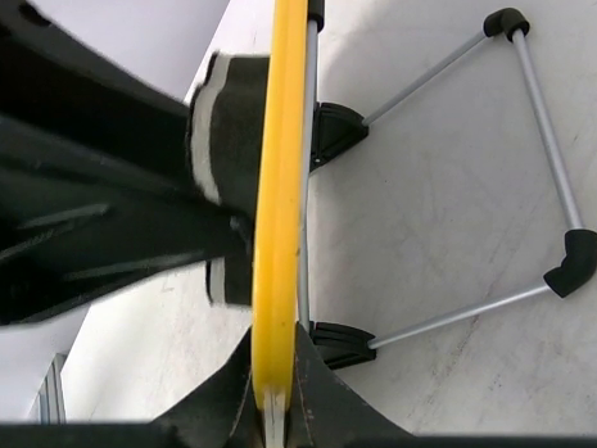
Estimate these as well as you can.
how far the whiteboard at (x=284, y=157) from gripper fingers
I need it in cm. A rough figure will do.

7

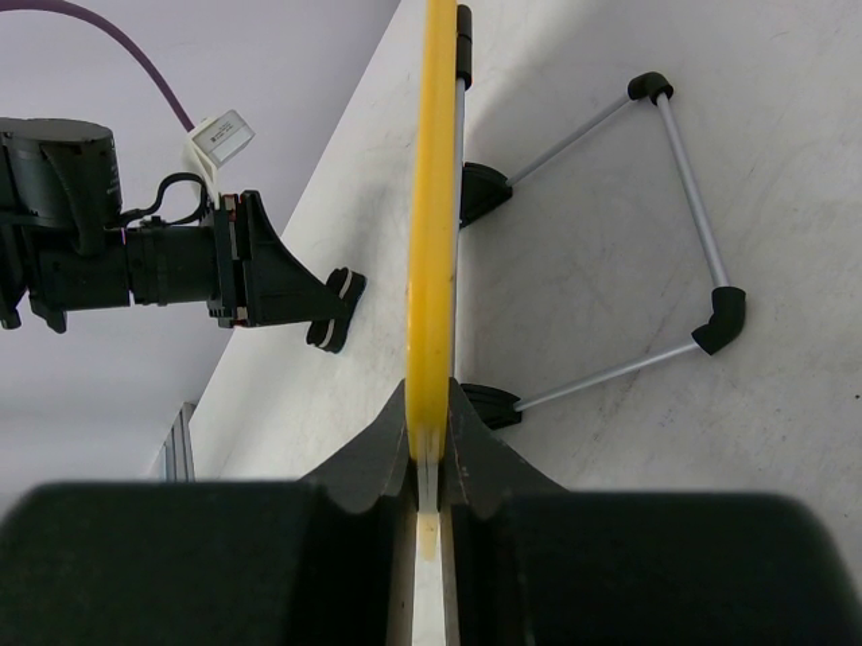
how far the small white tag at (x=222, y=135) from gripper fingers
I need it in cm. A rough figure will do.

32

